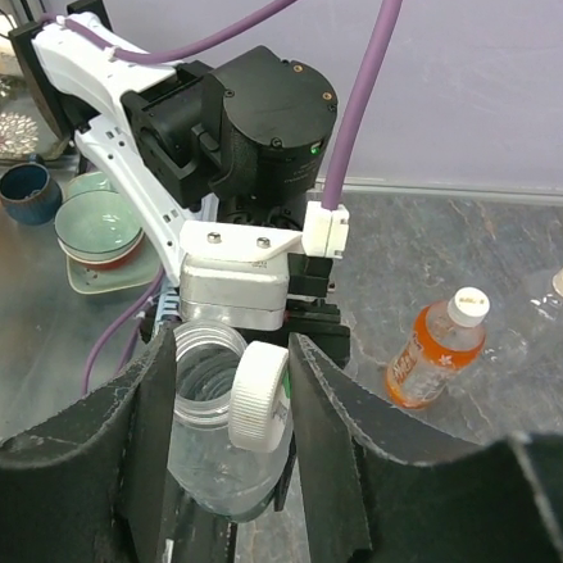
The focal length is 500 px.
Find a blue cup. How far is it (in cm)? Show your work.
Pixel: (28, 191)
Endpoints: (11, 168), (48, 221)
Apparent size = √((48 - 11)² + (221 - 168)²) = 65 px
True size ≈ 9.4 cm
Distance = focal length · true size / apparent size = 500 · 9.4 / 65 = 72.3 cm
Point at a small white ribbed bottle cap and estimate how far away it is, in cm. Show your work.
Pixel: (467, 308)
Endpoints: (459, 325), (477, 289)
Apparent size = √((477 - 459)² + (325 - 289)²) = 40 px
True size ≈ 3.4 cm
Distance = focal length · true size / apparent size = 500 · 3.4 / 40 = 42.5 cm
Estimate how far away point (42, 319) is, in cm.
68.1
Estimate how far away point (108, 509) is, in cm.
7.1
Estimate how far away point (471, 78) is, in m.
0.664
